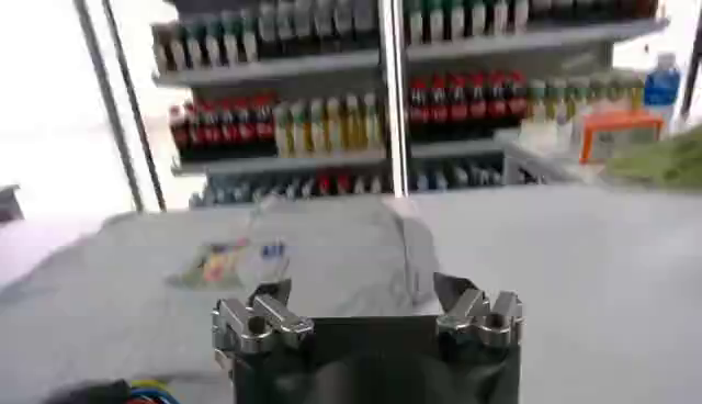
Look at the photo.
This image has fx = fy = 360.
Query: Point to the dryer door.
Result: I'd need a view that shows the dryer door, and this one doesn't.
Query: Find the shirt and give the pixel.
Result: column 357, row 258
